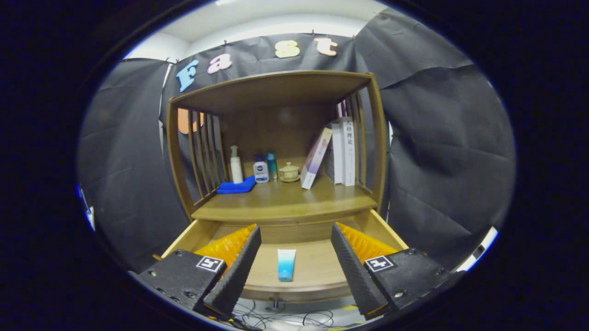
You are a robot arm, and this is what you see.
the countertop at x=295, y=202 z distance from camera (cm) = 41.4
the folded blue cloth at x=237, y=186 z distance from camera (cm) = 52.0
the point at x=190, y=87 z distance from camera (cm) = 75.9
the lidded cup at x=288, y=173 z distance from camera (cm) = 58.6
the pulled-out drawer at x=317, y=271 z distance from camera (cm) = 25.0
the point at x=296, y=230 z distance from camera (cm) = 40.9
